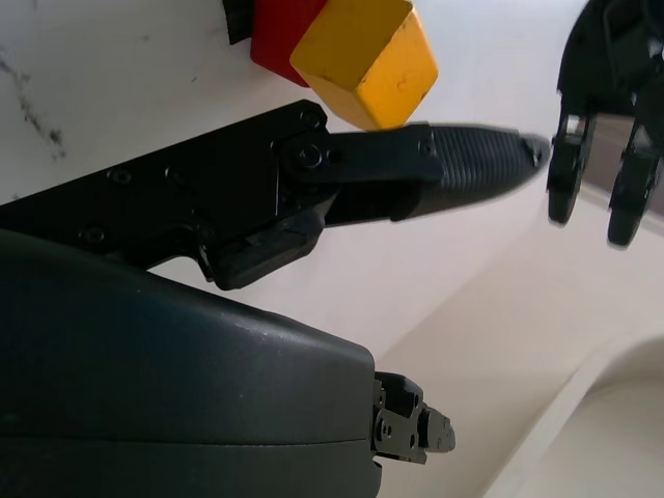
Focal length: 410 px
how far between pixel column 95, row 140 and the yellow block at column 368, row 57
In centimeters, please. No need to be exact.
About 14 cm
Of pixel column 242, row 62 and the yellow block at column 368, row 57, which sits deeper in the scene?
Pixel column 242, row 62
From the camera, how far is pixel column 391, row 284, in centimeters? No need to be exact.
About 53 cm
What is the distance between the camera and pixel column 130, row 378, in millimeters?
About 54 mm
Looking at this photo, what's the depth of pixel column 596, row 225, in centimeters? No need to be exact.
About 79 cm
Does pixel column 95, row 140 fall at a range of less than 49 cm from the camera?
Yep
